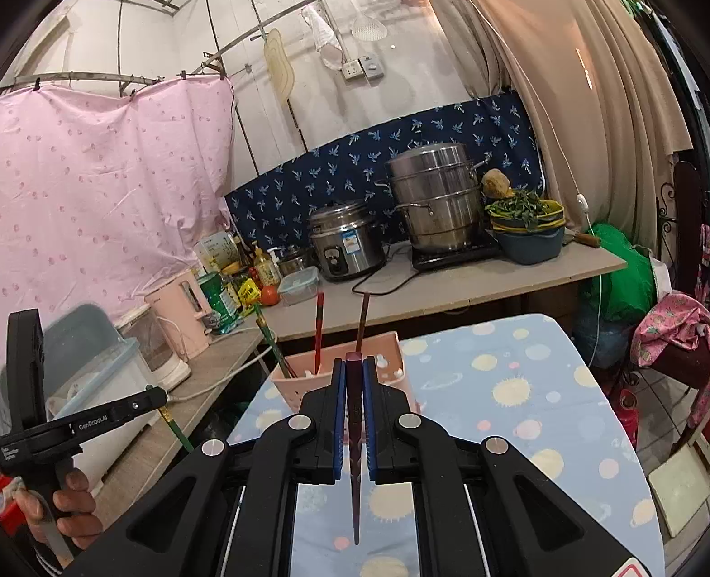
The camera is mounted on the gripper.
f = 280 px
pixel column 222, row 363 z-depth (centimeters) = 65.2
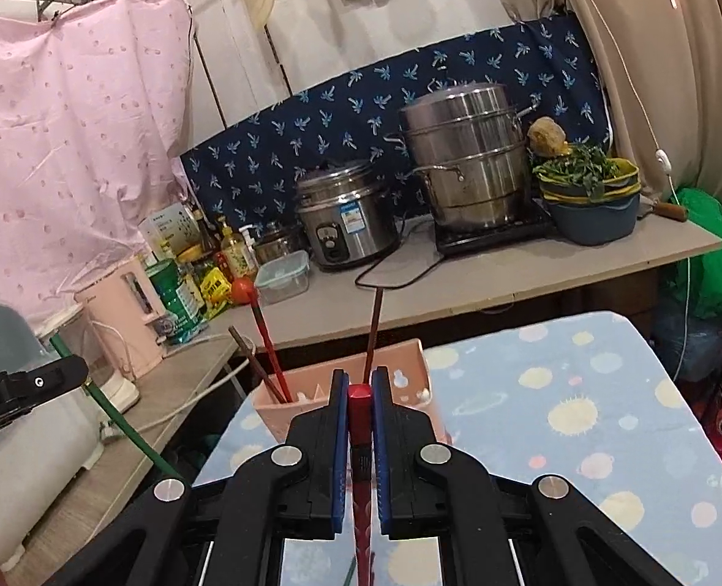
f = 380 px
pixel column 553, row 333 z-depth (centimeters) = 53.6
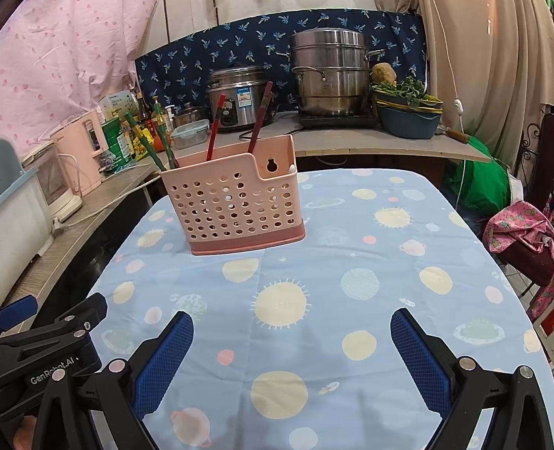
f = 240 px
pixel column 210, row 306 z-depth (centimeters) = 28.7
